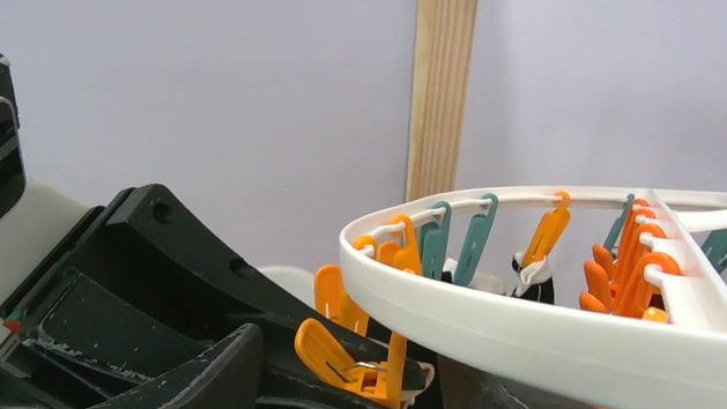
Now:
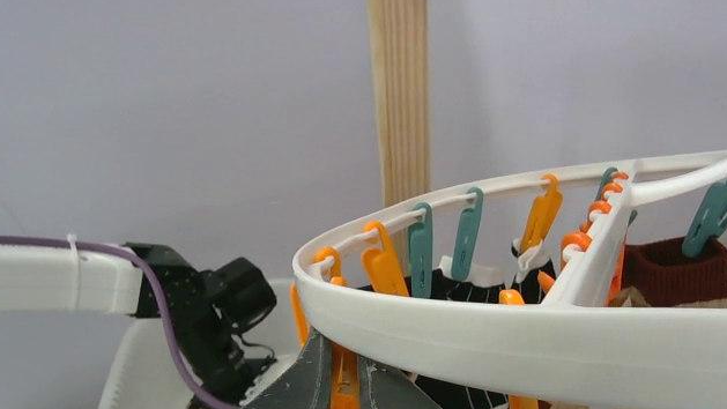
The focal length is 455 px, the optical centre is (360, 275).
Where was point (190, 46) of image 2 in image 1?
[231, 19]
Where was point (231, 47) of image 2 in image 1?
[272, 27]
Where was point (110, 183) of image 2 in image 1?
[130, 145]
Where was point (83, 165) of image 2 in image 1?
[106, 124]
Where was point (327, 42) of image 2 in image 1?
[366, 36]
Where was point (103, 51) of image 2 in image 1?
[144, 11]
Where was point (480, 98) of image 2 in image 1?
[511, 113]
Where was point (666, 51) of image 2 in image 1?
[709, 92]
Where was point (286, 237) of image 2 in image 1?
[296, 224]
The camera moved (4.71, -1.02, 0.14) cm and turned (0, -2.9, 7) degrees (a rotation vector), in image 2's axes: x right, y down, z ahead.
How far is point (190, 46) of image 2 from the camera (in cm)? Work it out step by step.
Same point in image 1: (231, 19)
Lens distortion: small
Without the rotation = (231, 19) rotated by (0, 2.9, -7) degrees = (226, 39)
Parallax in x = 226 - 190 = 36 px
Pixels from centre = 226 - 360 = -134 px
Depth = (focal length * move right - pixels from centre * move ahead) / parallax = (455 * 4.71 - (-134) * 0.14) / 36 = (2143.05 - (-18.76)) / 36 = 2161.81 / 36 = 60.1 cm
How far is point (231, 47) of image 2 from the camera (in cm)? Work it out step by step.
Same point in image 1: (272, 27)
Lens distortion: small
Without the rotation = (272, 27) rotated by (0, 2.9, -7) degrees = (266, 41)
Parallax in x = 266 - 231 = 35 px
Pixels from centre = 266 - 360 = -94 px
Depth = (focal length * move right - pixels from centre * move ahead) / parallax = (455 * 4.71 - (-94) * 0.14) / 35 = (2143.05 - (-13.16)) / 35 = 2156.21 / 35 = 61.6 cm
